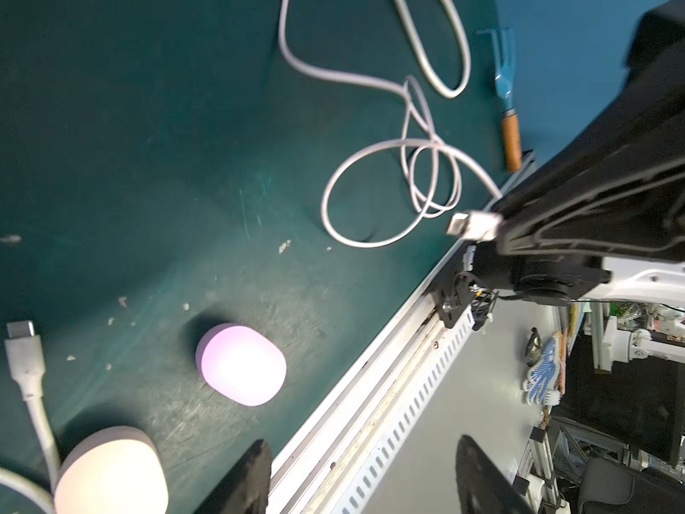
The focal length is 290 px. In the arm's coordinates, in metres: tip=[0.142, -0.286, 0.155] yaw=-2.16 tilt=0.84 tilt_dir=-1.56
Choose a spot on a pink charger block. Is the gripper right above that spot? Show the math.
Pink charger block: pixel (242, 365)
Spot straight below the gripper: (236, 361)
Offset right in the image ≈ 0.003 m
Offset up in the image ≈ -0.003 m
Image right, in the arm's axes = (cos(yaw), sin(yaw)) = (cos(-2.16), sin(-2.16)) = (-0.556, -0.831)
Image up, in the arm's axes = (-sin(yaw), cos(yaw)) = (0.831, -0.556)
Move = offset right × image right + offset up × image up = 0.003 × (-0.556, -0.831) + (-0.003) × (0.831, -0.556) = (-0.004, -0.001) m
New position = tip + move = (0.142, -0.286) + (-0.004, -0.001) = (0.138, -0.287) m
Distance to move = √((-0.004)² + (-0.001)²) = 0.004 m
Lined up (within 0.02 m)? 0.004 < 0.02, so yes
